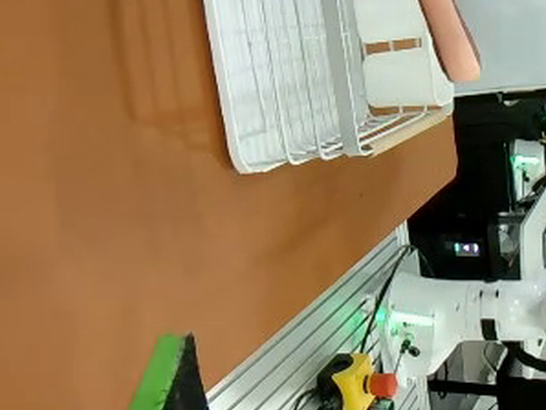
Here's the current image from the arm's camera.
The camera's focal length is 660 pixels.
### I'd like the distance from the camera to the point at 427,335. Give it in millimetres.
1145 millimetres.

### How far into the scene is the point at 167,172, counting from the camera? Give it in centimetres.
56.8 centimetres.

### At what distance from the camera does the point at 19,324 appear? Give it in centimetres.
43.3 centimetres.

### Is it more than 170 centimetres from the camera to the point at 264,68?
No.

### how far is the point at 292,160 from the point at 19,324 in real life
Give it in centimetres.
36.1 centimetres.

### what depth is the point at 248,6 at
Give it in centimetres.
66.4 centimetres.

